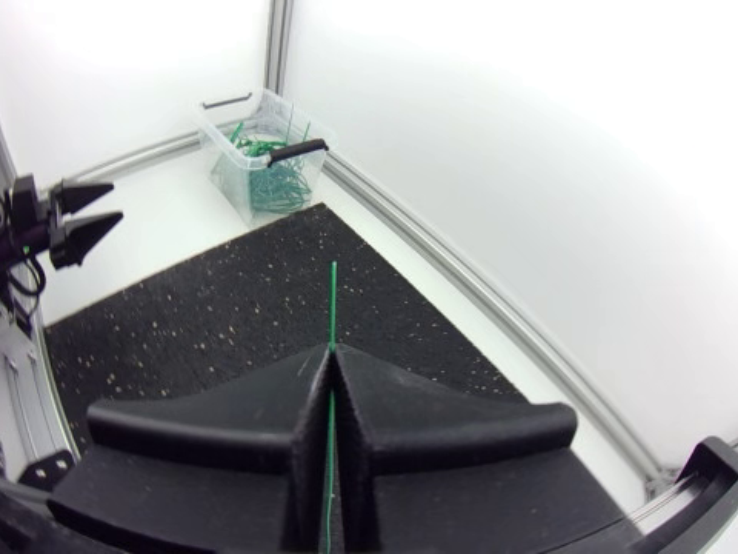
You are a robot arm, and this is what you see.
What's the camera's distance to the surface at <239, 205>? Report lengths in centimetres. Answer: Maybe 61.9 centimetres.
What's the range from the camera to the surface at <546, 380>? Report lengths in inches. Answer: Around 22.0 inches.
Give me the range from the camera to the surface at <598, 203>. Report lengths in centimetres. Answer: Roughly 42.8 centimetres from the viewpoint.
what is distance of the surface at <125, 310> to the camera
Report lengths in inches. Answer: It's about 17.5 inches away.
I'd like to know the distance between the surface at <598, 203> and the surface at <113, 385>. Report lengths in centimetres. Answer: Somewhere around 73.9 centimetres.
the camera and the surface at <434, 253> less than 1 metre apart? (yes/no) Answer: yes
